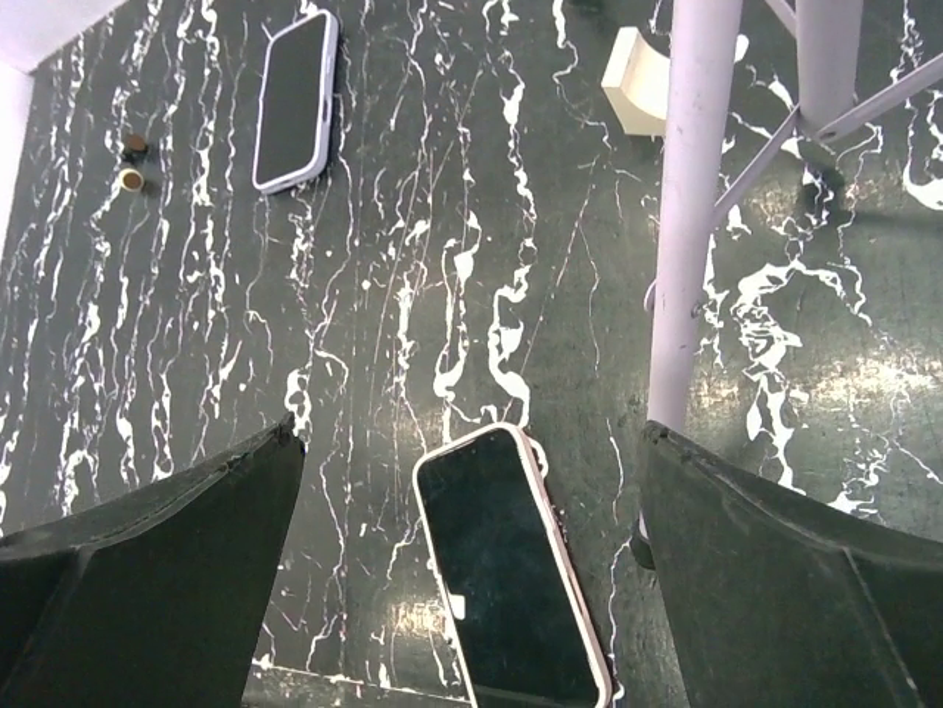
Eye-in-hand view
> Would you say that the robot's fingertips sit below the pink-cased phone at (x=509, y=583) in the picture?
No.
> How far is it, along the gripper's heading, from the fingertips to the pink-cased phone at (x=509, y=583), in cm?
2.5cm.
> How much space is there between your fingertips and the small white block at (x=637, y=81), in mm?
I'd put it at 234mm.
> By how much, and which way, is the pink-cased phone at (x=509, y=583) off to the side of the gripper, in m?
Approximately 0.021m right.
